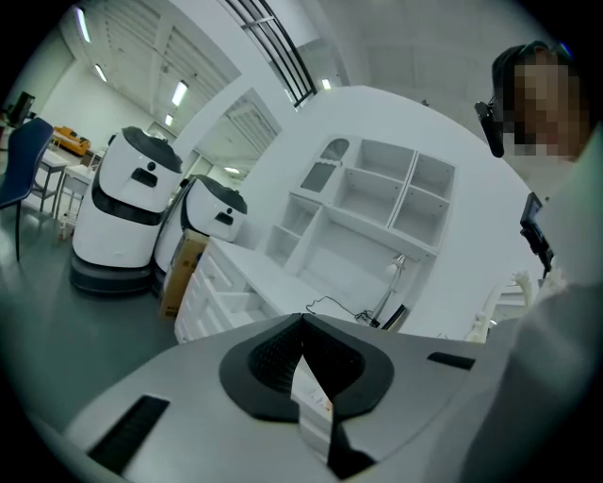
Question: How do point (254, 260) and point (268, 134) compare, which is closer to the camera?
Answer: point (254, 260)

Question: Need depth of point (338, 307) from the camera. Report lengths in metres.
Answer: 0.793

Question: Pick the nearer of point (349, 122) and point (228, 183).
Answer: point (349, 122)

